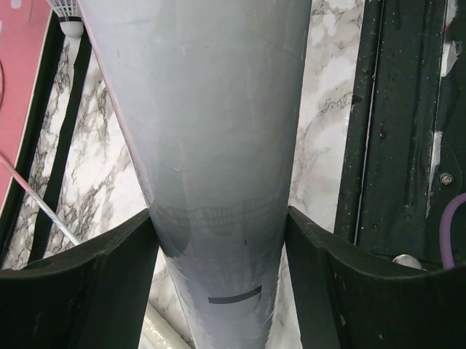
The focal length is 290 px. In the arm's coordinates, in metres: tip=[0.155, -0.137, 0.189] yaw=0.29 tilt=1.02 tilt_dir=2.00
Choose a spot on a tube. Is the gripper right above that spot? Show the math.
Tube: at (202, 75)
Spot straight below the gripper: (222, 213)
Offset right in the picture ~ 0.016 m (measured parallel to the ground, though from here the point appears left of the landing spot)
Offset up in the picture ~ 0.034 m
Picture right, in the arm's axes = (cos(yaw), sin(yaw)) = (cos(0.29), sin(0.29)) = (0.958, 0.286)
Picture up, in the arm's axes = (-sin(yaw), cos(yaw)) = (-0.286, 0.958)
Move = offset right * picture right + offset up * picture up = 0.016 * (0.958, 0.286) + 0.034 * (-0.286, 0.958) = (0.006, 0.037) m
Target = tip + move = (0.155, -0.137) + (0.006, 0.037) = (0.161, -0.100) m
Length of the move = sqrt(0.006**2 + 0.037**2) = 0.037 m
Lined up (within 0.02 m)? 0.037 >= 0.02, so no
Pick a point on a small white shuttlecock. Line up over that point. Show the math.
Small white shuttlecock: at (75, 28)
Spot straight below the gripper: (222, 213)
Offset right in the picture ~ -0.241 m
Offset up in the picture ~ 0.244 m
Picture right, in the arm's axes = (cos(yaw), sin(yaw)) = (cos(0.29), sin(0.29)) = (0.958, 0.286)
Picture up, in the arm's axes = (-sin(yaw), cos(yaw)) = (-0.286, 0.958)
Move = offset right * picture right + offset up * picture up = -0.241 * (0.958, 0.286) + 0.244 * (-0.286, 0.958) = (-0.301, 0.165) m
Target = tip + move = (0.155, -0.137) + (-0.301, 0.165) = (-0.146, 0.028) m
Length of the move = sqrt((-0.301)**2 + 0.165**2) = 0.343 m
Lined up before the move (within 0.02 m)? 0.343 >= 0.02, so no
